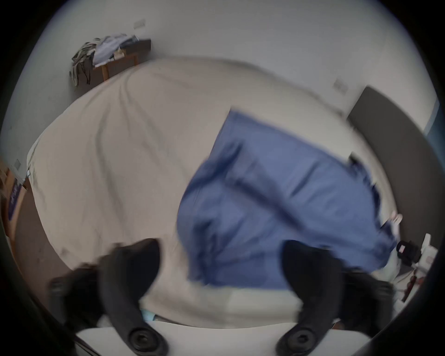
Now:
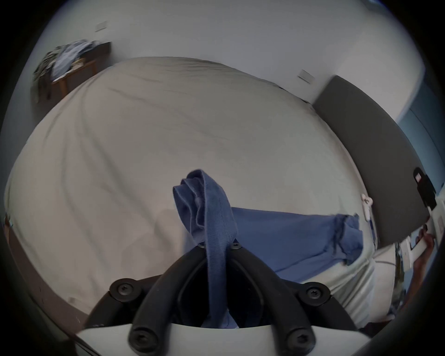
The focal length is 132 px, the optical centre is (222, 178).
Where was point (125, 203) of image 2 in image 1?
[163, 158]
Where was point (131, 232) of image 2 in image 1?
[163, 187]
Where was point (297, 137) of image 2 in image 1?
[333, 138]
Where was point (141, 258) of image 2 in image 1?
[166, 216]
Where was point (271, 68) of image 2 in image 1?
[307, 75]
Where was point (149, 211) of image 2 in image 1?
[188, 169]
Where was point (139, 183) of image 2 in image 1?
[181, 144]
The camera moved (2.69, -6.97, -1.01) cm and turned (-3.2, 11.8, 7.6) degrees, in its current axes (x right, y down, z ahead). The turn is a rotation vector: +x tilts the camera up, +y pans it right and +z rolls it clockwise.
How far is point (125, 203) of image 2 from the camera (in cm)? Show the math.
Same point in image 1: (163, 158)
Lens distortion: too large to triangulate
Depth ≈ 18.6 cm
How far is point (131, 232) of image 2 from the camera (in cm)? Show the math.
Same point in image 1: (163, 187)
Lens distortion: too large to triangulate
Depth ≈ 16.7 cm
